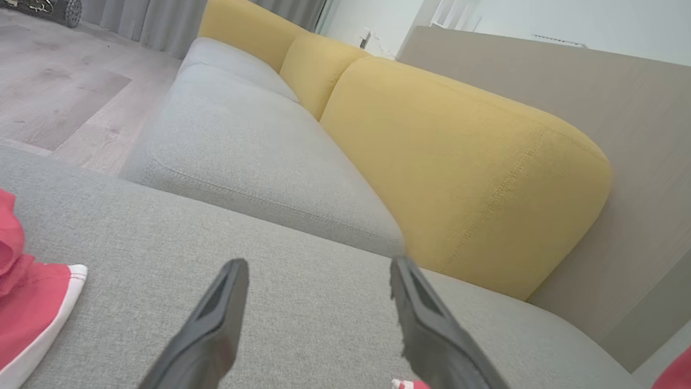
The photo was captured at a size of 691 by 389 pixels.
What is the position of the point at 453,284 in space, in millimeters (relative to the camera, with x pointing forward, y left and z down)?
(555, -165, 139)

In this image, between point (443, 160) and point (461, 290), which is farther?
point (443, 160)

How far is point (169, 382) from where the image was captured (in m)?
0.06

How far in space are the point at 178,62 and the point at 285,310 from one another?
3.35 m

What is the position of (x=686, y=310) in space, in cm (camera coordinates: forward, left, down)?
(79.2, -74.5, 25.3)

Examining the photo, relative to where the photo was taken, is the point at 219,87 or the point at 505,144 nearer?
the point at 505,144

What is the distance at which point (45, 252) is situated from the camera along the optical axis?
239 millimetres

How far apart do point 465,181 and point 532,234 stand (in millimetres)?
172

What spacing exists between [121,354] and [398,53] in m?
1.96

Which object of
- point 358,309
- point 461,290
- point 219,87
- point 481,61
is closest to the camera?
point 358,309

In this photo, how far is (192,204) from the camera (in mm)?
422

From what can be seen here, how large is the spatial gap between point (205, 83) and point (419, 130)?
637 mm

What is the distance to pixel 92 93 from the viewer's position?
1596 mm

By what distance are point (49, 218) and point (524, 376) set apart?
486mm

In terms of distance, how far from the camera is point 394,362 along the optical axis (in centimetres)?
30.2

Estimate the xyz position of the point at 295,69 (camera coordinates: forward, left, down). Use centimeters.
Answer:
(229.5, 30.7, -76.1)

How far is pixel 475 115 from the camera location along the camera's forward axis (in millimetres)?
832

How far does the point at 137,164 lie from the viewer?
56.8 centimetres

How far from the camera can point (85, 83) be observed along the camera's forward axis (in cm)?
167.1

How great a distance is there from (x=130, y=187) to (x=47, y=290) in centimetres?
21.2

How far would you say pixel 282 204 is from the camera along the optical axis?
2.064ft

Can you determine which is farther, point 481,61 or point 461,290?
point 481,61

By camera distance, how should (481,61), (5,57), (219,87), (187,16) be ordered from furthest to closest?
(187,16)
(5,57)
(481,61)
(219,87)
